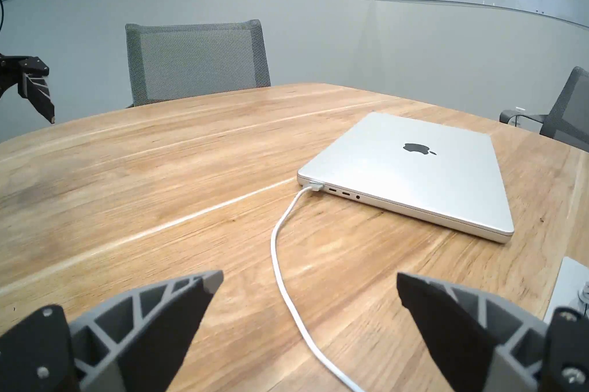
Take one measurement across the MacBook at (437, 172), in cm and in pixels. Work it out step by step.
Actual size ≈ 21.8 cm
Edge pixels: (332, 143), (505, 192)
Size in the image = √((505 - 332)² + (192 - 143)²) = 180 px
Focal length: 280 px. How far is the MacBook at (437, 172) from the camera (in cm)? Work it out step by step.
Depth = focal length · actual size / size in the image = 280 · 21.8 / 180 = 33.9 cm
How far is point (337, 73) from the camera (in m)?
2.52
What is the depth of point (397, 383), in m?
0.14
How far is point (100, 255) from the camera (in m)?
0.21
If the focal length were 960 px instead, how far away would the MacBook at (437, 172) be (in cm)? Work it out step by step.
Depth = focal length · actual size / size in the image = 960 · 21.8 / 180 = 116.3 cm
